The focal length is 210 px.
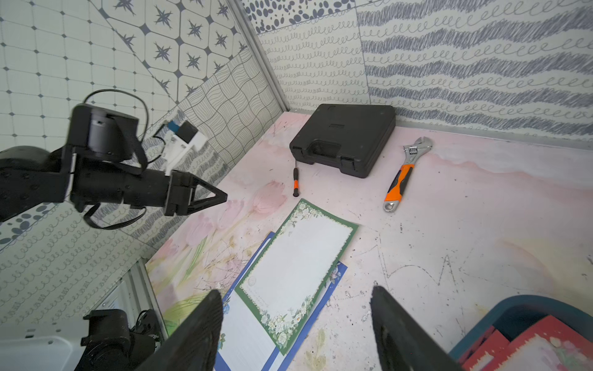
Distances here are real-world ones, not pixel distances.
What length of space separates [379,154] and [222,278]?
0.47m

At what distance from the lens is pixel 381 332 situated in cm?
8.5

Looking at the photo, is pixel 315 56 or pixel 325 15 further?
pixel 315 56

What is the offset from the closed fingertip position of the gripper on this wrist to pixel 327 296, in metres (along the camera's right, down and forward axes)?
(0.060, 0.142, 0.280)

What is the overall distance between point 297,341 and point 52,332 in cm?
38.4

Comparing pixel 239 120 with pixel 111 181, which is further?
pixel 239 120

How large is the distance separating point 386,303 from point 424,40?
19.70 inches

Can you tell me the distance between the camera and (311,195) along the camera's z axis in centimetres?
53.0

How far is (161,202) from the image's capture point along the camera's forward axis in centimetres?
33.2

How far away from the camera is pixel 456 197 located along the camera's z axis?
385 millimetres

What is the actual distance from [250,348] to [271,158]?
47.7cm

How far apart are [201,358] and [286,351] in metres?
0.33

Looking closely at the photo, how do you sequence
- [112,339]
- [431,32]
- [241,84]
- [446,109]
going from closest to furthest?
[112,339]
[431,32]
[446,109]
[241,84]

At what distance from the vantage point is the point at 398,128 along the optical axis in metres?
0.54

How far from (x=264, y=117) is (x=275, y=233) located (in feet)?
1.66

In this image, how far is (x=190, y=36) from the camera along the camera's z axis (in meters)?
0.60

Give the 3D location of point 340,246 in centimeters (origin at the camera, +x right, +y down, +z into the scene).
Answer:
(9.3, 12.2, 41.5)

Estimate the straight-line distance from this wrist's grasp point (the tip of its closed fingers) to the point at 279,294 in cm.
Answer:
35.3

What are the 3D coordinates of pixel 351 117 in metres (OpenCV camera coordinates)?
(0.151, -0.157, 0.546)

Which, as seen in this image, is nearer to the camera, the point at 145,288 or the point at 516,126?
the point at 516,126

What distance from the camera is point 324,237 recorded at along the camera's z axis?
0.44 m

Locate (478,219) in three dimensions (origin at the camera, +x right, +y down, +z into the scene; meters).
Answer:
(0.311, 0.060, 0.350)

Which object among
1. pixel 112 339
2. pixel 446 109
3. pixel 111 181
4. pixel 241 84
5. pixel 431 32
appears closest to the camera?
pixel 111 181

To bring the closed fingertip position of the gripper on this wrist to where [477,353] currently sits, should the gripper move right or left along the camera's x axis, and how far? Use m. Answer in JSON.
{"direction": "right", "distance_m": 0.224}

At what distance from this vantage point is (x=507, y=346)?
0.25 metres

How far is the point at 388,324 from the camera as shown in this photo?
0.08 meters

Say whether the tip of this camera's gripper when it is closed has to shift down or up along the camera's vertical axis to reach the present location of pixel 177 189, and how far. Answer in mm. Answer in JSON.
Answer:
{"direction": "up", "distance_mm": 39}
